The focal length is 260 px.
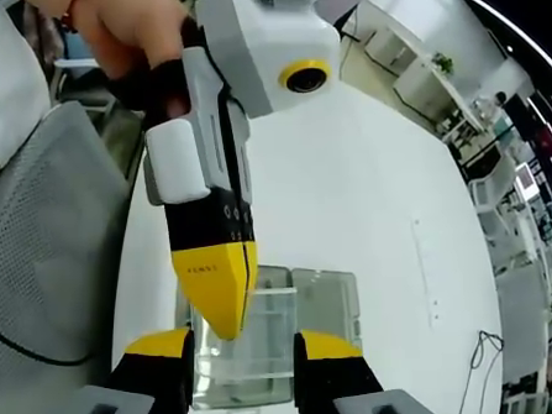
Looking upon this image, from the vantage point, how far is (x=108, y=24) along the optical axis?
0.096 m

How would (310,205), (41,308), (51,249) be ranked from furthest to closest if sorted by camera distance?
(310,205), (51,249), (41,308)

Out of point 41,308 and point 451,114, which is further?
point 451,114

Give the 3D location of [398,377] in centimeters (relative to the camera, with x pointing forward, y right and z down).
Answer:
(34.9, 22.4, 29.0)

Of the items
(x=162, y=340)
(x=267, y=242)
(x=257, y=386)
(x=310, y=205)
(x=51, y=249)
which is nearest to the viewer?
(x=162, y=340)

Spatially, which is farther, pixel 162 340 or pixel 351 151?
pixel 351 151

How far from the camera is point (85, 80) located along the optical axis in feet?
2.378

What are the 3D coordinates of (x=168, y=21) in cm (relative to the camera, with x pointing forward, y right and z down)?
(9.5, -4.8, -9.1)

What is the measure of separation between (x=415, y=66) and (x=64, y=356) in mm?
4345

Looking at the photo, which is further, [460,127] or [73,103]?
[460,127]

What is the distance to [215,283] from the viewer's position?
0.333 feet

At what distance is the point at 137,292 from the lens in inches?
9.89

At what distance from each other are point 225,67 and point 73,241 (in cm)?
21.7

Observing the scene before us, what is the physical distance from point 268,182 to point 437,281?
0.462 m

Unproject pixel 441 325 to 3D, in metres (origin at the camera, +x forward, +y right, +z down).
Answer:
(0.459, 0.383, 0.257)

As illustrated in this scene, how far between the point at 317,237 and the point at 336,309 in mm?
118

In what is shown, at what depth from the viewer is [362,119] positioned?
69.0cm

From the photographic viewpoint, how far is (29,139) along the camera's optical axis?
13.3 cm

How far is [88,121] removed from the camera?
0.204 meters

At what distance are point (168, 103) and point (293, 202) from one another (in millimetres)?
334

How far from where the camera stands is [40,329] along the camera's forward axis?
0.130 metres

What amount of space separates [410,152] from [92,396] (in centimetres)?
88.8

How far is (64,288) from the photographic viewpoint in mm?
174
